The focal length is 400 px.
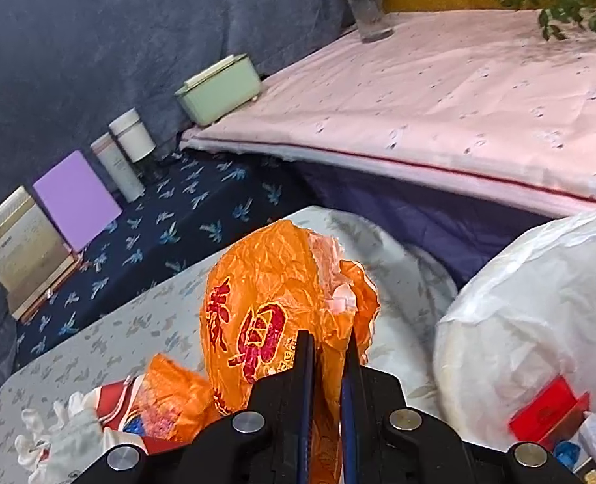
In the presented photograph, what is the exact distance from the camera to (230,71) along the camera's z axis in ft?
2.921

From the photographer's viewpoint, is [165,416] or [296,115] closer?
[165,416]

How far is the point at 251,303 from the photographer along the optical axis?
0.155 metres

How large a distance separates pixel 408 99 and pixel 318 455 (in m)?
0.563

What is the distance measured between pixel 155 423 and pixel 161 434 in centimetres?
1.1

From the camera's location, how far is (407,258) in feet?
1.809

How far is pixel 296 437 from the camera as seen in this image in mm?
75

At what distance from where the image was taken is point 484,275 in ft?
0.926

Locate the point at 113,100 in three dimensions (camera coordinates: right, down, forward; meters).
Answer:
(-0.490, -0.368, 0.935)

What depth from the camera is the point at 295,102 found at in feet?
2.642

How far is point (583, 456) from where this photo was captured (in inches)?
12.26

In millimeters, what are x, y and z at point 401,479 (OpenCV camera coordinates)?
(19, 45, 66)

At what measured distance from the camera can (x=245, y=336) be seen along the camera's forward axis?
0.152 meters

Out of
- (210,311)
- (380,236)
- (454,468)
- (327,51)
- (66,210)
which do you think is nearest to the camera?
(454,468)

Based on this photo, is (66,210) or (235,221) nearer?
(235,221)

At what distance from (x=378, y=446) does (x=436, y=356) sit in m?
0.203

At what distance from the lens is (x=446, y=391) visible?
231 mm

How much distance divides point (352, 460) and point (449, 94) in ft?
1.819

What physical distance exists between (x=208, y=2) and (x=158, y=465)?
3.725ft

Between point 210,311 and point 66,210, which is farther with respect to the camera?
point 66,210

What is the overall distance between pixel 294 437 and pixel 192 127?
108.0 centimetres

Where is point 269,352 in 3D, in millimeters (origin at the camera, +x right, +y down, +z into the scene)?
(-10, 39, 138)

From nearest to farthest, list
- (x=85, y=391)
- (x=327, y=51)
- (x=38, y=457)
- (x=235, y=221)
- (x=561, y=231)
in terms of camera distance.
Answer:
(x=561, y=231), (x=38, y=457), (x=85, y=391), (x=235, y=221), (x=327, y=51)
